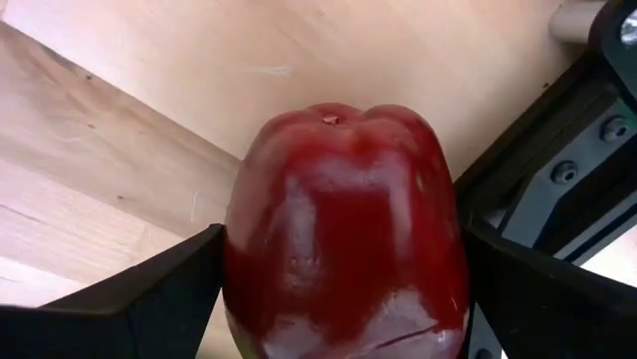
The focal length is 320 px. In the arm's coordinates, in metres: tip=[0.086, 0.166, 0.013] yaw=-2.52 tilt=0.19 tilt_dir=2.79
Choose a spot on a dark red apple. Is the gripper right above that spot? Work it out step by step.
Dark red apple: at (343, 233)
Going straight down, the gripper lands at: (347, 237)
Gap right in the image ≈ -0.007 m
Gap up in the image ≈ 0.023 m
Image right, in the arm's axes = (cos(yaw), sin(yaw)) = (cos(-2.52), sin(-2.52)) = (-0.813, -0.582)
Image up, in the arm's axes = (-sin(yaw), cos(yaw)) = (0.582, -0.813)
Move = gap right · image right + gap up · image up = -0.007 · (-0.813, -0.582) + 0.023 · (0.582, -0.813) = (0.019, -0.015) m
New position = tip + move = (0.086, 0.166) + (0.019, -0.015) = (0.105, 0.151) m
Distance to move = √(0.019² + (-0.015)²) = 0.024 m
Lined up (within 0.02 m)? 0.024 ≥ 0.02, so no
